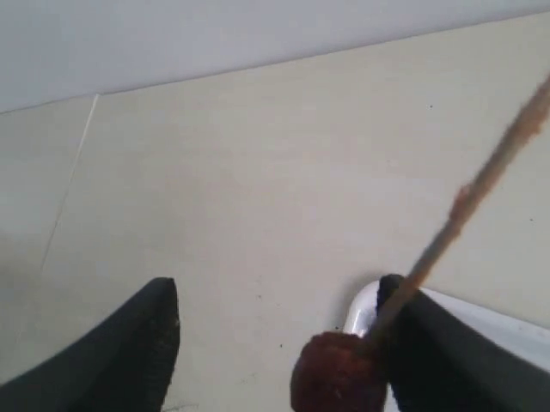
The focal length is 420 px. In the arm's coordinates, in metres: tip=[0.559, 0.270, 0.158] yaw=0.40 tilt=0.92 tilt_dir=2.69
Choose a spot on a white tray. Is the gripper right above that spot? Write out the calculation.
White tray: pixel (522, 338)
Spot straight below the gripper: (468, 314)
Offset right in the picture ≈ 0.026 m
Offset up in the picture ≈ -0.012 m
Picture right, in the arm's axes = (cos(yaw), sin(yaw)) = (cos(0.40), sin(0.40)) = (0.921, 0.389)
Picture up, in the arm's axes = (-sin(yaw), cos(yaw)) = (-0.389, 0.921)
Move = offset right × picture right + offset up × picture up = 0.026 × (0.921, 0.389) + (-0.012) × (-0.389, 0.921) = (0.029, -0.001) m
Target = tip + move = (0.559, 0.270) + (0.029, -0.001) = (0.588, 0.269) m
Distance to move = √(0.029² + (-0.001)²) = 0.029 m
Lined up (within 0.02 m)? 0.029 ≥ 0.02, so no
